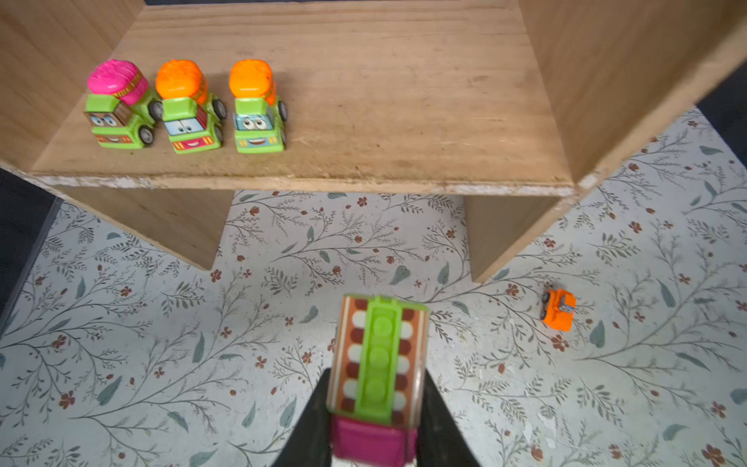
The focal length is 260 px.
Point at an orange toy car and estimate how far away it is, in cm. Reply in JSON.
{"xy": [558, 300], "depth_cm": 31.9}
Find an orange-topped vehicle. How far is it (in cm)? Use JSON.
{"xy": [195, 112], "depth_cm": 16.9}
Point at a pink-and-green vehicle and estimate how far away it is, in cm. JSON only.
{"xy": [123, 104], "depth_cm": 17.5}
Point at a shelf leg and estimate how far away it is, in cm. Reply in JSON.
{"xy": [507, 221], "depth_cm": 25.2}
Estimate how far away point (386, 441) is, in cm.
6.8
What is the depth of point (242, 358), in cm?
33.1
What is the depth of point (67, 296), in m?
0.374
